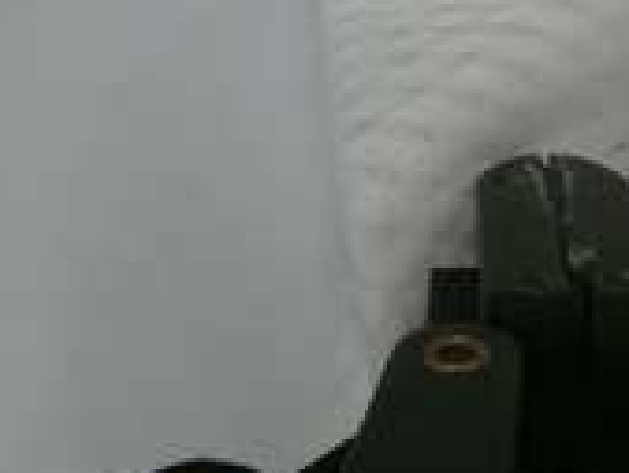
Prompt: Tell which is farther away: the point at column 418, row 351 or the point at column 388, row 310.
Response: The point at column 388, row 310 sits farther back.

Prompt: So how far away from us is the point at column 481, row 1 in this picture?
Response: About 15.7 cm from the camera.

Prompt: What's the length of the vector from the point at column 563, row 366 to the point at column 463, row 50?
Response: They're about 8.6 cm apart.

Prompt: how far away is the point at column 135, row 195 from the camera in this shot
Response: Depth: 20.3 cm.

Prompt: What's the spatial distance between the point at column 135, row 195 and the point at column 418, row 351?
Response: Just about 13.9 cm.

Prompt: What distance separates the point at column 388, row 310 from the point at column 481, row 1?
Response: 6.5 cm or so.

